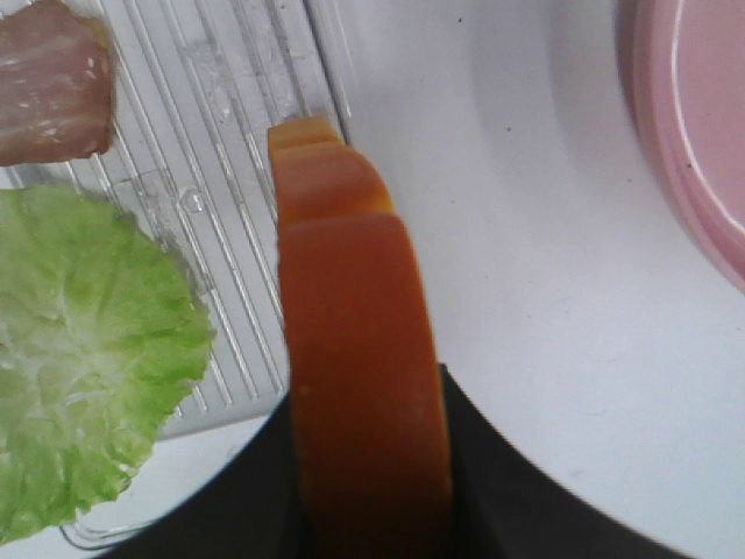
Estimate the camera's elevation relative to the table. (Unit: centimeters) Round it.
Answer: 21 centimetres.
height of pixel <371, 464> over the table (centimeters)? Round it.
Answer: 15 centimetres.
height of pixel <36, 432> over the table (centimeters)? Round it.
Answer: 4 centimetres.
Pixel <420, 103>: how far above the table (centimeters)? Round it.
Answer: 0 centimetres.
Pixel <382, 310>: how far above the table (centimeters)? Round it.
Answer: 14 centimetres.
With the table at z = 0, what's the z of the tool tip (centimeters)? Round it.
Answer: 10 centimetres.
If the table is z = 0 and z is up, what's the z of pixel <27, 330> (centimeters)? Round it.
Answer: 3 centimetres.
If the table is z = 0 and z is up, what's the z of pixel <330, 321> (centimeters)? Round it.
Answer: 14 centimetres.
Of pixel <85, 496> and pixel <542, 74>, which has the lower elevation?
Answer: Pixel <542, 74>.
